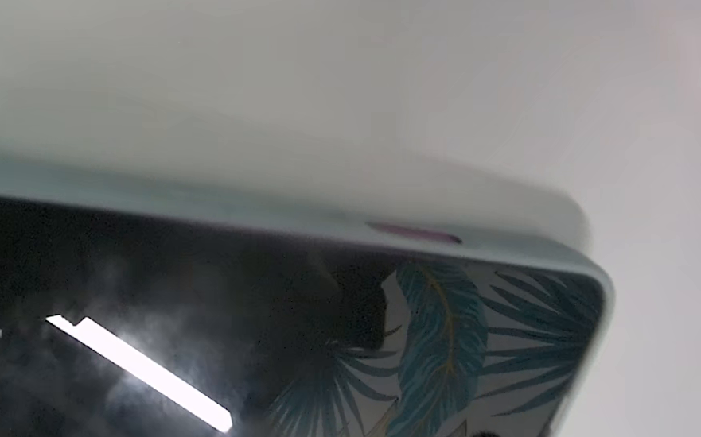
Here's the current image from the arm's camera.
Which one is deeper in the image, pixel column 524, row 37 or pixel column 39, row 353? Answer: pixel column 524, row 37
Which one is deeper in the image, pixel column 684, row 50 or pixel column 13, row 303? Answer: pixel column 684, row 50
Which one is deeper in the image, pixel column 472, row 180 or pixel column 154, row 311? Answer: pixel column 472, row 180
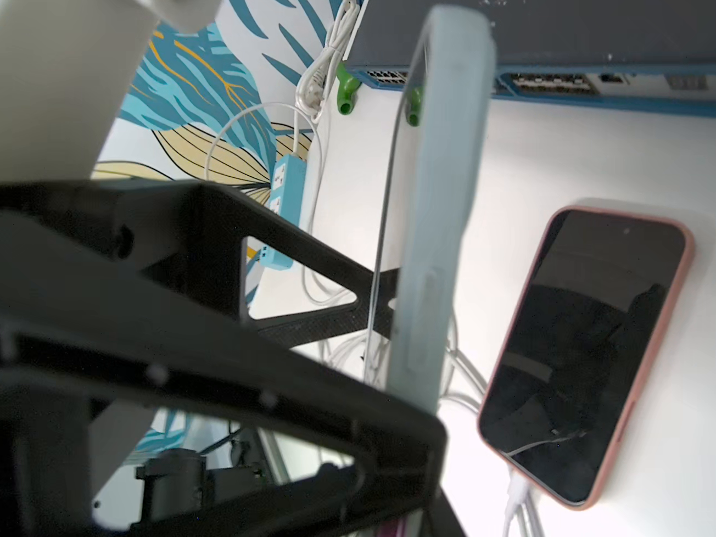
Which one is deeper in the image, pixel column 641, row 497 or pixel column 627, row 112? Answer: pixel column 627, row 112
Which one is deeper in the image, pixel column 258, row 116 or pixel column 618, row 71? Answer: pixel column 258, row 116
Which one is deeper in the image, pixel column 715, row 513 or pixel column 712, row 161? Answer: pixel column 712, row 161
